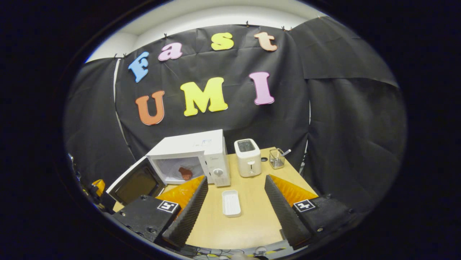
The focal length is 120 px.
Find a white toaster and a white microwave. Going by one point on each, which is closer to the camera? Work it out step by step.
White toaster: pixel (247, 149), depth ≈ 60.8 cm
White microwave: pixel (188, 156), depth ≈ 47.2 cm
Comparison: 47.2 < 60.8
Closer to the camera: white microwave
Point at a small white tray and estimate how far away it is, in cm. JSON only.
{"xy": [231, 203], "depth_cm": 41.2}
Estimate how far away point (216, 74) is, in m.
0.821
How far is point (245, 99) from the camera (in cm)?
87.4
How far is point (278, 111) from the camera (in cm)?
90.1
